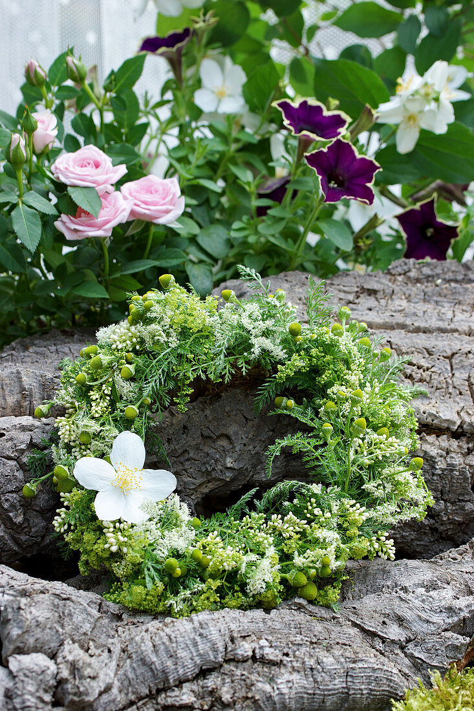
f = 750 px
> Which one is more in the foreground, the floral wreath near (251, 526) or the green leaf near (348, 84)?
The nearer one is the floral wreath.
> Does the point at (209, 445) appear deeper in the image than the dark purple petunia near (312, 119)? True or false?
False.
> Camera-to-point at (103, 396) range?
Around 12.8 inches.
